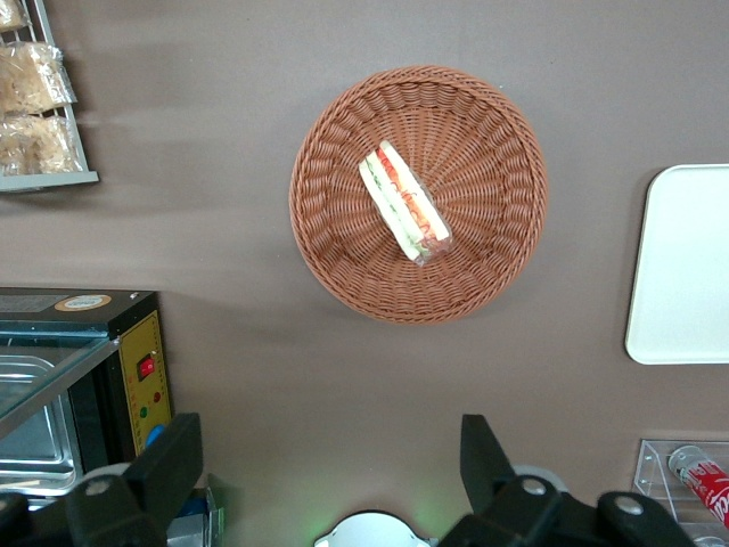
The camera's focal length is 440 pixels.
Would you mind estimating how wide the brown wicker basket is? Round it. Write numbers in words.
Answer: twenty-nine centimetres
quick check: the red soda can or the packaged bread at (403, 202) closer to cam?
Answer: the packaged bread
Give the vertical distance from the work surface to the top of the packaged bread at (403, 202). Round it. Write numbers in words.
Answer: thirteen centimetres
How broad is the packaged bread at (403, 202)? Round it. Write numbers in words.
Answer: five centimetres
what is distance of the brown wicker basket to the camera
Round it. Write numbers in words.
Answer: fifty-three centimetres
